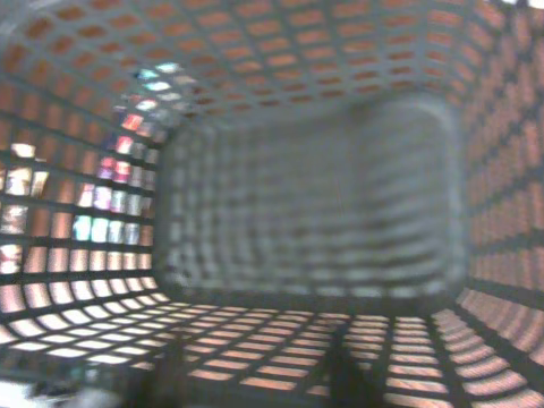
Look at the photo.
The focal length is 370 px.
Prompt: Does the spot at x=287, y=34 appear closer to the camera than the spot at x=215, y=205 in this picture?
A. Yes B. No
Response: A

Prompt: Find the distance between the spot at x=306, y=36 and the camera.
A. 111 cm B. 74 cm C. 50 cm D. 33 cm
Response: D

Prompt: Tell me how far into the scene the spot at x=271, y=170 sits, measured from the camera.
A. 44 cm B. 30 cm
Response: A

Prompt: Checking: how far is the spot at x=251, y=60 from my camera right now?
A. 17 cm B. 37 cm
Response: B

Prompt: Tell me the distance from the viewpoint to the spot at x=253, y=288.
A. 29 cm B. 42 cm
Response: B

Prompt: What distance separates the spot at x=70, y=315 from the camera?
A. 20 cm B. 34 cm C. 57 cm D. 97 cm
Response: B

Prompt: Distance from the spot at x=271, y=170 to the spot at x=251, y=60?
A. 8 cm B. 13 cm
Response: B

